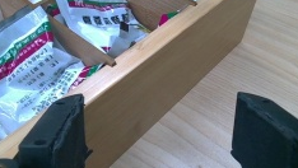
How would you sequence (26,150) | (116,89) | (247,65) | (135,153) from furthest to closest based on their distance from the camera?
(247,65) > (135,153) > (116,89) > (26,150)

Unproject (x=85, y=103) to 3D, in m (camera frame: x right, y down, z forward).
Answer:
(-0.028, 0.009, 0.122)

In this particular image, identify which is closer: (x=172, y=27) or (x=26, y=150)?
(x=26, y=150)

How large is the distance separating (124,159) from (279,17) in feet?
0.718

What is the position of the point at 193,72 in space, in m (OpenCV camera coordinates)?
(0.032, -0.009, 0.206)

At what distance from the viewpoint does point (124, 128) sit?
16.6 cm

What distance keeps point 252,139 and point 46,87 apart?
11.3 cm

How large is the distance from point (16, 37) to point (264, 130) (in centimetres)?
13.5

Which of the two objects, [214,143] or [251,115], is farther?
[214,143]

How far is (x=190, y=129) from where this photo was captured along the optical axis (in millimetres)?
201

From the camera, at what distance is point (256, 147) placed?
0.283 ft

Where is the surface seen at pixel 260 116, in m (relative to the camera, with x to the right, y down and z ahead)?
(0.033, 0.010, 0.084)

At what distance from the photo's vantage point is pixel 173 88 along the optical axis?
0.194 m

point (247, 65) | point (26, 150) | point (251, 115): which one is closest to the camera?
point (26, 150)

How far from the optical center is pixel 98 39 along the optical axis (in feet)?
0.530

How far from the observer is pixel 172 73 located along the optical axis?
0.178 m

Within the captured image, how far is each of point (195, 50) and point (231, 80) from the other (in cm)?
6.1

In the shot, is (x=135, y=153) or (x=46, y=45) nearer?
(x=46, y=45)

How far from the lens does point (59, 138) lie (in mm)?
72

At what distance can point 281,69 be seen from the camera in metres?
0.242

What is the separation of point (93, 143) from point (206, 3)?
108 millimetres

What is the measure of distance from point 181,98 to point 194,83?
0.054 ft

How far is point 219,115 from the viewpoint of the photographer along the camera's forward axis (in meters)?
0.210
